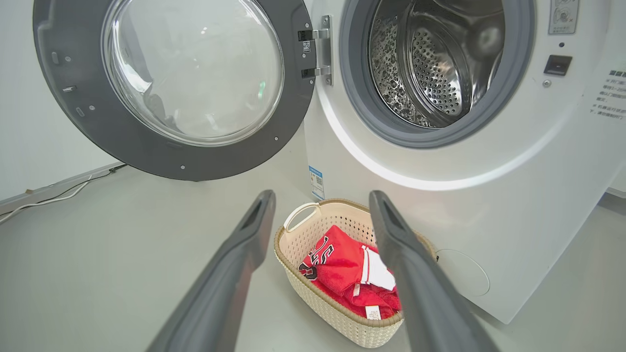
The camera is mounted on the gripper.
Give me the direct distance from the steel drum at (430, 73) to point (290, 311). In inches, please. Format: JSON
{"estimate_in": 25.7}
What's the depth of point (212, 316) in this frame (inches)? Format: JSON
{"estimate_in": 2.3}
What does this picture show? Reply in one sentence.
A two-fingered gripper reaches toward a basket of red clothing on the floor in front of an open front-loading washing machine.
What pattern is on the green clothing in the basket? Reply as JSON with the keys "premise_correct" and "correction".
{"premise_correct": false, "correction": "The clothing in the basket is red, not green."}
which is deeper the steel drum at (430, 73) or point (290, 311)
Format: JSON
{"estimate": "steel drum at (430, 73)"}
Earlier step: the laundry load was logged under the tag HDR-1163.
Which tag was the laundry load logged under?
The laundry load was logged under the tag HDR-1163.
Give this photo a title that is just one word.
Laundry
